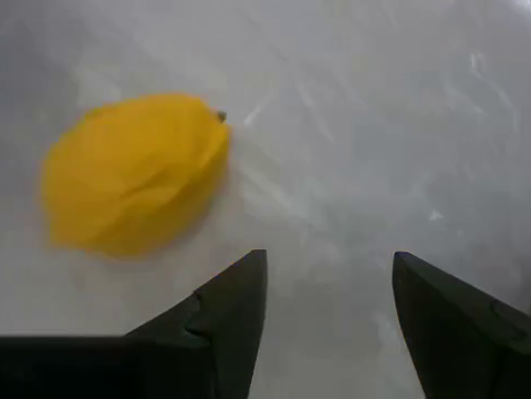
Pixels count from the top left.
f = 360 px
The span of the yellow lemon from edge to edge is 6.3 centimetres.
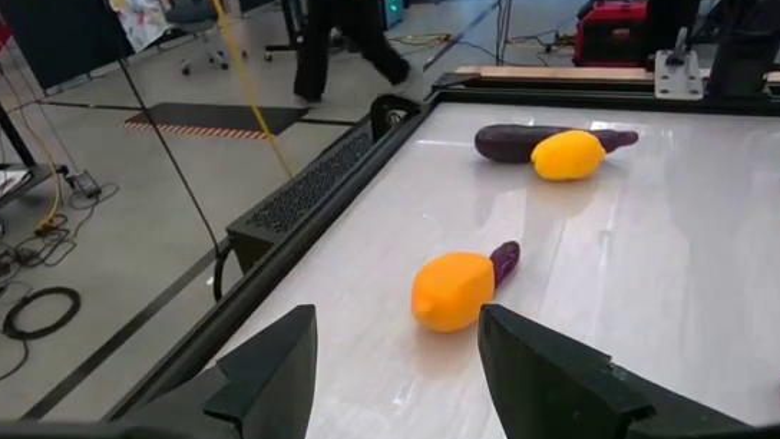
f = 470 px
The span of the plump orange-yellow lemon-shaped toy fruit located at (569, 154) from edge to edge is 4.9 centimetres.
